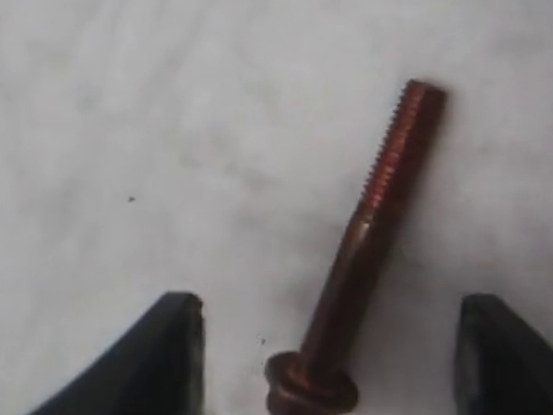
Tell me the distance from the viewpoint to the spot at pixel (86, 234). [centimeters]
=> approximately 18 centimetres
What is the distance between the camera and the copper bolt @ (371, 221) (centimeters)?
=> approximately 14 centimetres
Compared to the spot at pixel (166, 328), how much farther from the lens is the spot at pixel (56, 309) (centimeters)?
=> approximately 8 centimetres
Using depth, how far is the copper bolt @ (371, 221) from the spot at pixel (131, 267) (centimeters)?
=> approximately 6 centimetres
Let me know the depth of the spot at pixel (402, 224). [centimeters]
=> approximately 15 centimetres
